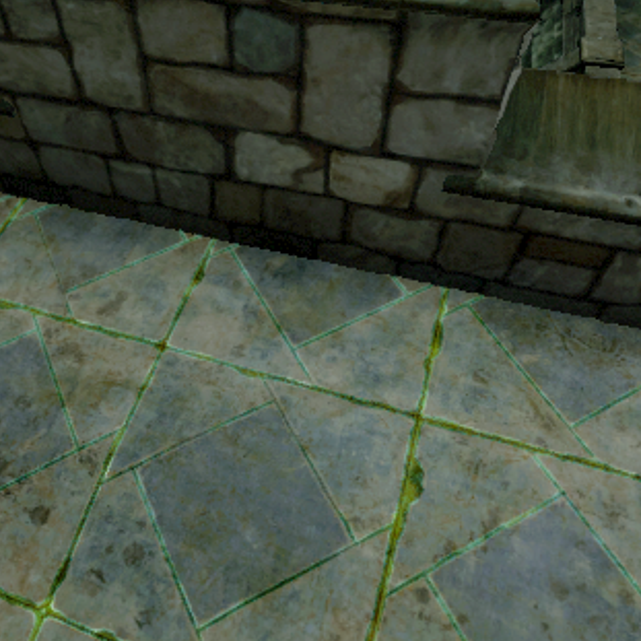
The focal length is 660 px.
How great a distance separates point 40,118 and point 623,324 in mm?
2949

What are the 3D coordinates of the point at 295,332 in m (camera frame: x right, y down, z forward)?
(-0.14, 0.04, 3.30)

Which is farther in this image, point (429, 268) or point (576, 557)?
point (429, 268)

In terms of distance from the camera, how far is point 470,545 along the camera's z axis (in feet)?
9.49

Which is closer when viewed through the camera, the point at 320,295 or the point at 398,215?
the point at 398,215

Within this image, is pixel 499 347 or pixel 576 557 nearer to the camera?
pixel 576 557

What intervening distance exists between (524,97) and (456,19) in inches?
33.7

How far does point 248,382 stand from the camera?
315 centimetres

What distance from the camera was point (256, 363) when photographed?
3200mm

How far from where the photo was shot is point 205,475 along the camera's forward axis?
115 inches

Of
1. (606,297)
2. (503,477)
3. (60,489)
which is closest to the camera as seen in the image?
(60,489)

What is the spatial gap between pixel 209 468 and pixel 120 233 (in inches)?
55.2

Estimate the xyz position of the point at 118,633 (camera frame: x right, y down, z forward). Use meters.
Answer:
(-0.78, 1.16, 2.60)

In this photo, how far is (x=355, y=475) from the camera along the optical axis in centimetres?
298

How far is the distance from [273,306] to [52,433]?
1.22 m

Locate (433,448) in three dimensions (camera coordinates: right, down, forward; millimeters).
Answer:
(439, 509, 3072)

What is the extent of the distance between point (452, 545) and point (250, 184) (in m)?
1.72

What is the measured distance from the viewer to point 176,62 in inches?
100

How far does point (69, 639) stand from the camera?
257 centimetres

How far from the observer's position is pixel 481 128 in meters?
2.57

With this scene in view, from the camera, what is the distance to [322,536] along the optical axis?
2849 millimetres

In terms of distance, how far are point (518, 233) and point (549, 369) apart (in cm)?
66

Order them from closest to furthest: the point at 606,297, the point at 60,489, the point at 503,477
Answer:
1. the point at 60,489
2. the point at 503,477
3. the point at 606,297
